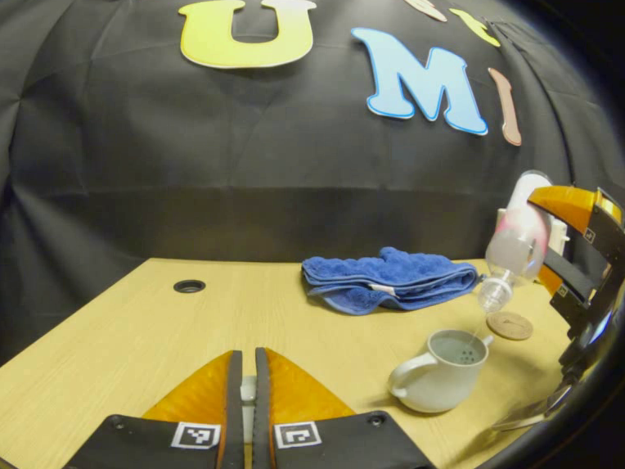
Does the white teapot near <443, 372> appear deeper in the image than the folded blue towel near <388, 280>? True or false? False
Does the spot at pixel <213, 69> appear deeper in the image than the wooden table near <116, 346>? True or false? True
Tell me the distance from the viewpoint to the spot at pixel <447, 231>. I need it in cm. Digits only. 64.2
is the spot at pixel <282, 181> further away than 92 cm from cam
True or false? False
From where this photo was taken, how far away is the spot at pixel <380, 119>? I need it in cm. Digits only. 54.6
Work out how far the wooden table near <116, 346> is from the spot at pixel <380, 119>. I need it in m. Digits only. 0.681
